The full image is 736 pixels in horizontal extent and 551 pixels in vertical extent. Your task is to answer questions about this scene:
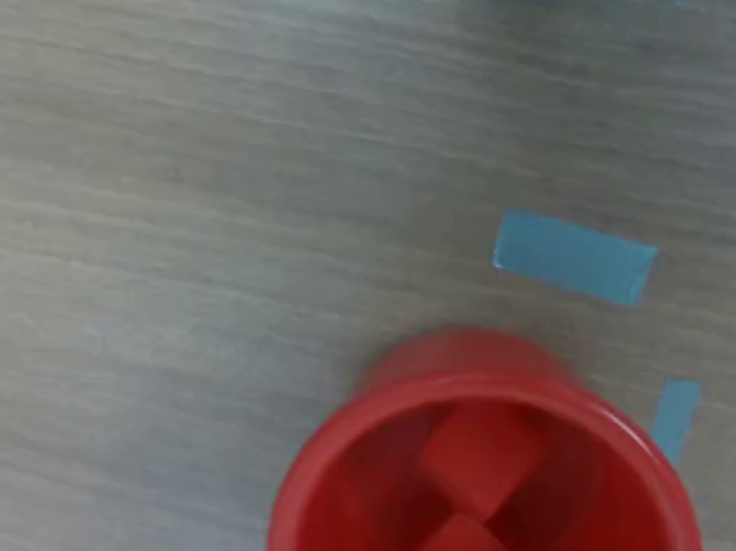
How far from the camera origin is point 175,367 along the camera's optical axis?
26.4cm

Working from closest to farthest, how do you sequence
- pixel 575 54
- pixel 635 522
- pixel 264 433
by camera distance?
pixel 635 522 → pixel 575 54 → pixel 264 433

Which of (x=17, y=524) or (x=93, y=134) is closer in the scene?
(x=93, y=134)

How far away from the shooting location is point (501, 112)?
9.51 inches

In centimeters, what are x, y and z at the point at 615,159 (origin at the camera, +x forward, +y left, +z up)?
(24.2, -6.9, 3.2)

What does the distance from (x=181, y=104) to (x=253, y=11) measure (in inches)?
1.30

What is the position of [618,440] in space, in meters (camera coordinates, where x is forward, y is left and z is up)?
(0.179, -0.052, -0.034)

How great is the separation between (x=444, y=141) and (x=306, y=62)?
4.4 centimetres

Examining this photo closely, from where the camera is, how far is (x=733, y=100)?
23.6 centimetres

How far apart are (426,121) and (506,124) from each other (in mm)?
22

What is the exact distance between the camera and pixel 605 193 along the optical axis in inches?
9.59

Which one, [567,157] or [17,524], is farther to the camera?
[17,524]

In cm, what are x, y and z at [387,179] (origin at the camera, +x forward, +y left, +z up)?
(24.8, -0.5, 2.8)

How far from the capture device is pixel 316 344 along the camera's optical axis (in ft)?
0.850

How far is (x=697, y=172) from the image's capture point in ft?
0.789

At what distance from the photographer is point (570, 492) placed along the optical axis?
0.254 m

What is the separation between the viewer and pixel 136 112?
25.0cm

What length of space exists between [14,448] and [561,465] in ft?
0.558

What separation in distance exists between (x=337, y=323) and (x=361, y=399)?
75 mm

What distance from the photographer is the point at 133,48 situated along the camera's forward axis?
0.247 metres

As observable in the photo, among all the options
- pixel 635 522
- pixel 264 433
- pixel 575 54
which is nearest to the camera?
pixel 635 522

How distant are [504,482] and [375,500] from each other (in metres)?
0.040

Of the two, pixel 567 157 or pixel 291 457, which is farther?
pixel 291 457
